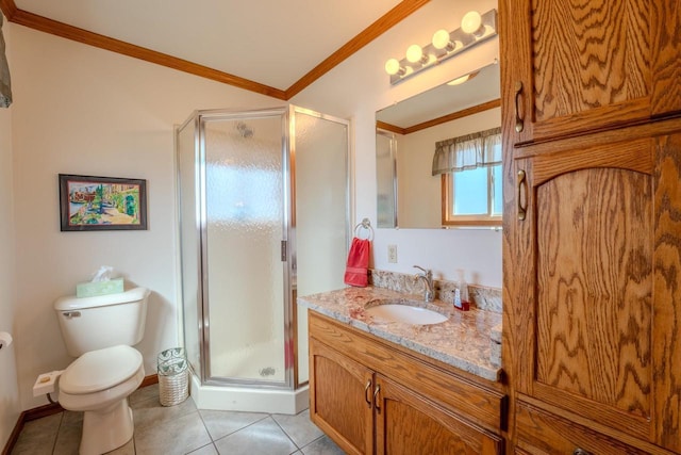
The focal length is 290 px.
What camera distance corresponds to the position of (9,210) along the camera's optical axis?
1.63 metres

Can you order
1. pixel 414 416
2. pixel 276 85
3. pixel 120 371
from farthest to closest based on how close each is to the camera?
pixel 276 85 > pixel 120 371 > pixel 414 416

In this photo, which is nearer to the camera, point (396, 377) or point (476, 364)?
point (476, 364)

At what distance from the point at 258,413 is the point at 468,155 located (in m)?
1.97

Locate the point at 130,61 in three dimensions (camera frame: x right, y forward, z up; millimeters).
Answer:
(-1474, 2041, 1165)

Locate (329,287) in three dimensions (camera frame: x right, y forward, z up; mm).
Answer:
(-82, 2125, -435)

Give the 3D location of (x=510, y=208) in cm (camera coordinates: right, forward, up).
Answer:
(48, 81, 5)

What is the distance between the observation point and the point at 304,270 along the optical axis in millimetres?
2031

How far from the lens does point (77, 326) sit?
5.69 ft

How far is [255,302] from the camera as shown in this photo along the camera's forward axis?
2182 mm

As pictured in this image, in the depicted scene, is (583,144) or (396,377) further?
(396,377)

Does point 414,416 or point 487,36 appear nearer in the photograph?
point 414,416

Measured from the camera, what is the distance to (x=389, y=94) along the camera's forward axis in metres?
1.77

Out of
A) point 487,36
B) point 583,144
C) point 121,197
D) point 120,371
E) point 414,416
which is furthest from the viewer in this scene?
point 121,197

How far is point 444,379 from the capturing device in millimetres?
956

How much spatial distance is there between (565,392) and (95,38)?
2.97m

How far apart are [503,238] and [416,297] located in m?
0.84

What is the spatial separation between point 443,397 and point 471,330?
0.90 feet

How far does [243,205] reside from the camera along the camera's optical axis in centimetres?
202

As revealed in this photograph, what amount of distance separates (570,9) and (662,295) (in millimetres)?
687

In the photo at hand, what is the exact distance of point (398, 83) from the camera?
1715 millimetres

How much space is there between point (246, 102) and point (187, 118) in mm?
632

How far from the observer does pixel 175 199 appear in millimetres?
2197
